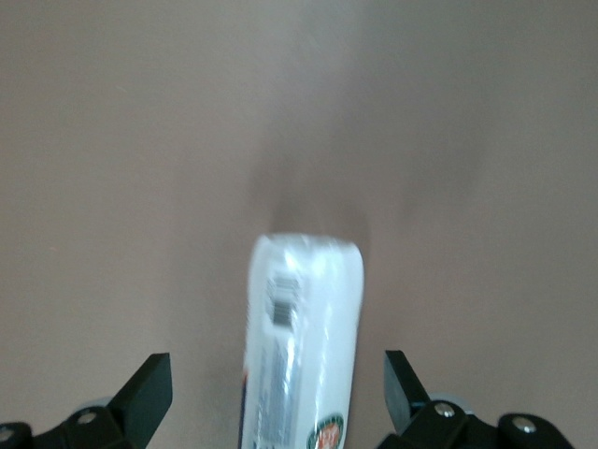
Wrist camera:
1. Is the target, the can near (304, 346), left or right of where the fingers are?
right
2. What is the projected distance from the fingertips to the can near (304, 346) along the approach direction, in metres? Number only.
0.041
